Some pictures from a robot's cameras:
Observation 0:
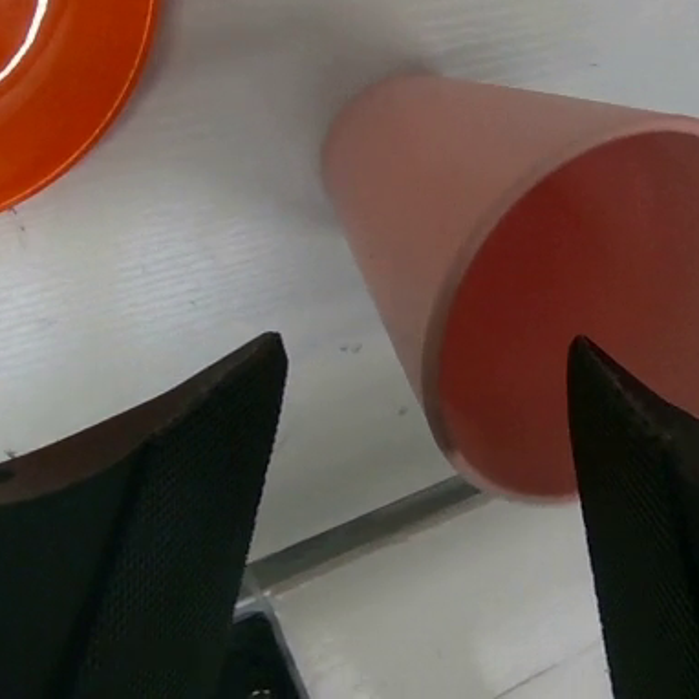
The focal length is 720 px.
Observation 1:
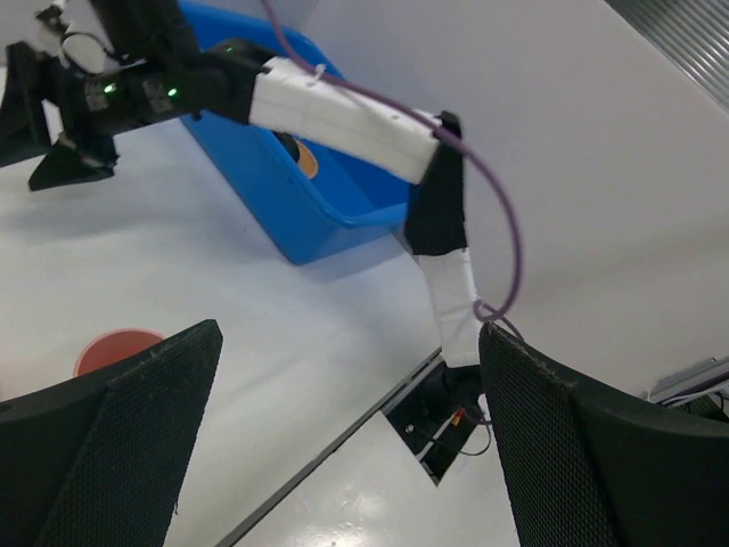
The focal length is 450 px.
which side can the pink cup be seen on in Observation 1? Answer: left
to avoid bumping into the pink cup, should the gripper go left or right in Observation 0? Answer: left
